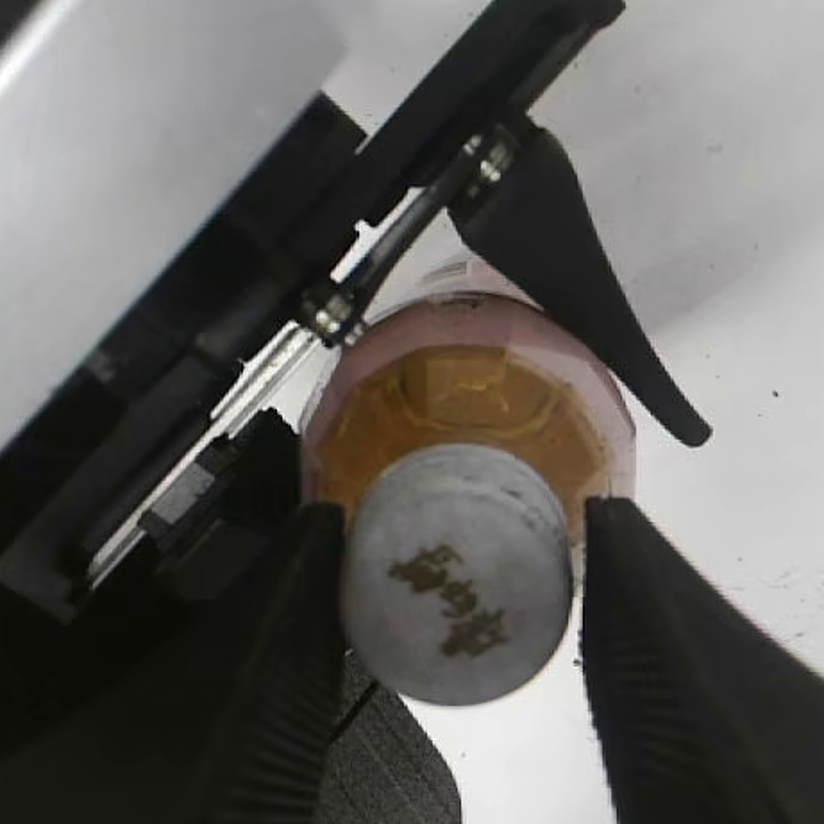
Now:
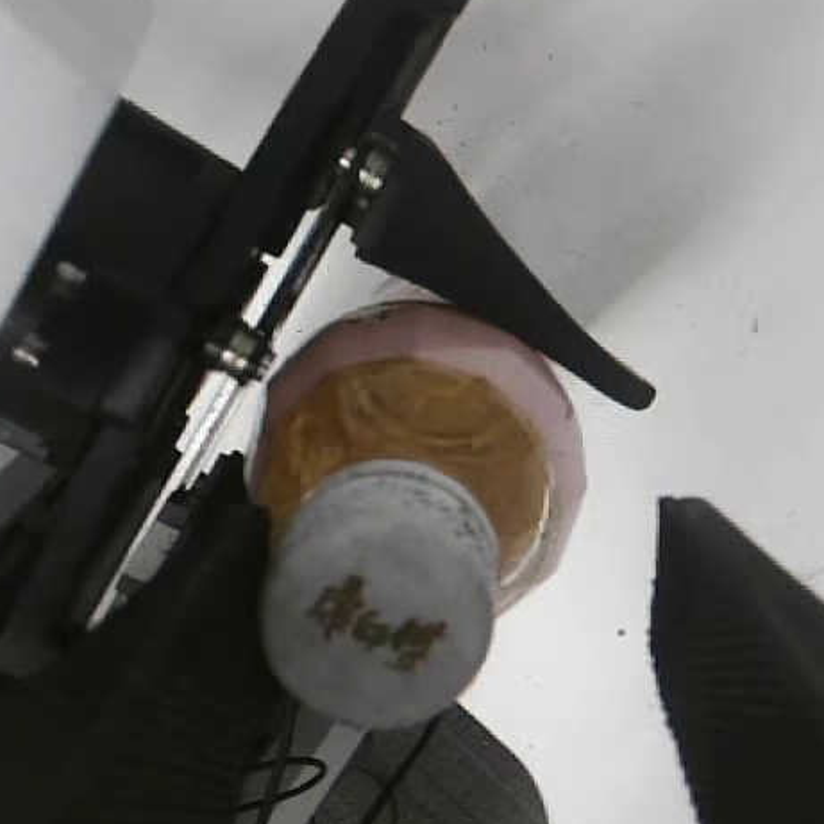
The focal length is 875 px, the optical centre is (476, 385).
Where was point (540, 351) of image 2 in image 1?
[612, 370]
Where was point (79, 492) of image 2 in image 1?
[138, 419]
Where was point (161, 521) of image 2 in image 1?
[199, 463]
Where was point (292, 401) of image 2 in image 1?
[372, 371]
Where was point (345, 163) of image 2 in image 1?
[469, 149]
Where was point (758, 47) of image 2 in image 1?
out of view
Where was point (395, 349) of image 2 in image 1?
[489, 338]
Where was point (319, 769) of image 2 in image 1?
hidden
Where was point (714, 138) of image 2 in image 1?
[775, 200]
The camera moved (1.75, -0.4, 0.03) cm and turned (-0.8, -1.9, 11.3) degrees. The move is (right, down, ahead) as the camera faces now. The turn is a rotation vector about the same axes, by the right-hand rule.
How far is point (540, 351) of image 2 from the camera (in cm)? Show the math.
Match in image 1: (612, 370)
Lens distortion: small
Without the rotation = (612, 370) rotated by (0.8, 1.9, -11.3) degrees = (635, 328)
Shift in x = 635 - 540 = 95 px
Pixels from centre = 635 - 476 = 159 px
Depth = (focal length · move right - pixels from centre · move ahead) / shift = (875 · 1.75 - 159 · 0.03) / 95 = (1531.25 - 4.77) / 95 = 1526.48 / 95 = 16.1 cm
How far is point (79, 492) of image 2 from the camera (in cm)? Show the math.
Match in image 1: (138, 419)
Lens distortion: small
Without the rotation = (138, 419) rotated by (0.8, 1.9, -11.3) degrees = (183, 468)
Shift in x = 183 - 79 = 104 px
Pixels from centre = 183 - 476 = -293 px
Depth = (focal length · move right - pixels from centre · move ahead) / shift = (875 · 1.75 - (-293) · 0.03) / 104 = (1531.25 - (-8.79)) / 104 = 1540.04 / 104 = 14.8 cm
